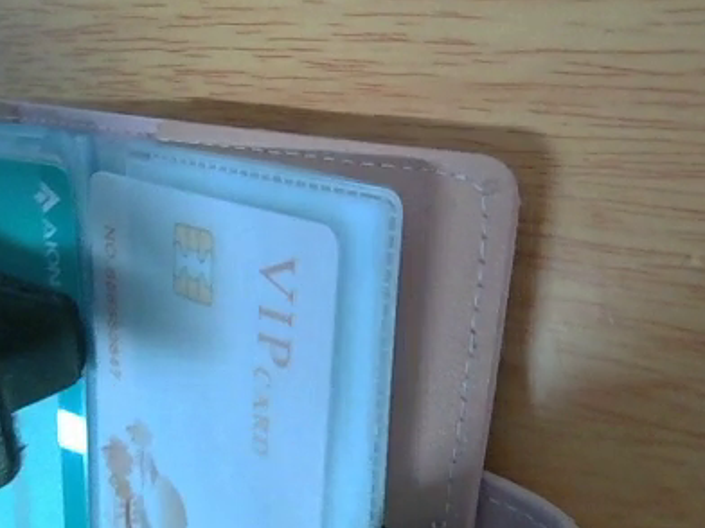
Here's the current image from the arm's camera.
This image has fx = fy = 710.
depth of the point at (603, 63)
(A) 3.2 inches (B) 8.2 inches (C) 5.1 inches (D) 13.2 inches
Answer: (A)
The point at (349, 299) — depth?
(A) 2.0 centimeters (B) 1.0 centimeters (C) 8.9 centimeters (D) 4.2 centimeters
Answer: (C)
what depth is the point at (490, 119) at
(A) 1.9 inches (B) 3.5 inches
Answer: (B)
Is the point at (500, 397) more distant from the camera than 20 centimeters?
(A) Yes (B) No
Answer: (B)
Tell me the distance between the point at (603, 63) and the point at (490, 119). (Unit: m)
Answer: 0.015 meters
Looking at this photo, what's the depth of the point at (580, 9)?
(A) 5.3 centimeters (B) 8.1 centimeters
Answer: (B)
